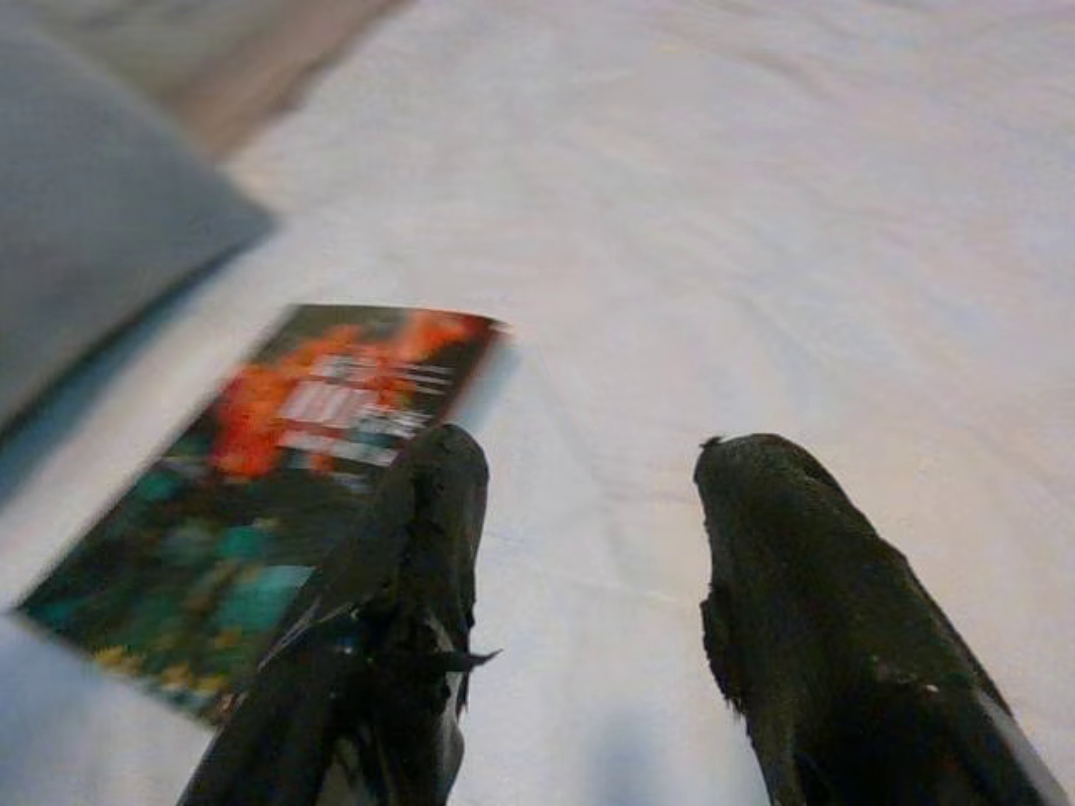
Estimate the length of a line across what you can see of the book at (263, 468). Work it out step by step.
Real size ≈ 19.9 cm
Edges: (115, 670), (381, 308)
Size in pixels = √((381 − 115)² + (670 − 308)²) = 449 px
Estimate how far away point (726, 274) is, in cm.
33.6
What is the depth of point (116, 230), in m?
0.40
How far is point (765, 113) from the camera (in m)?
0.43
